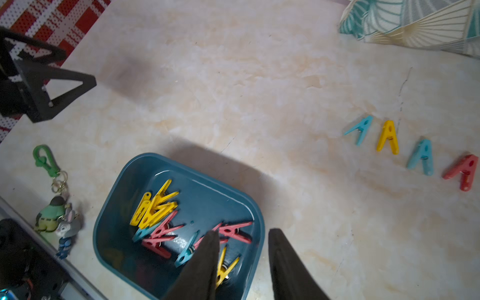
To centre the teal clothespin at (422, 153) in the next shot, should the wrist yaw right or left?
right

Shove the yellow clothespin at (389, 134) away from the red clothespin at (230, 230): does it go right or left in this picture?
right

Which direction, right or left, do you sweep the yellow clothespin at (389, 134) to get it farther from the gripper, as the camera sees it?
right

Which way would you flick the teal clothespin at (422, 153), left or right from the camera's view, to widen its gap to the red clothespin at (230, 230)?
right

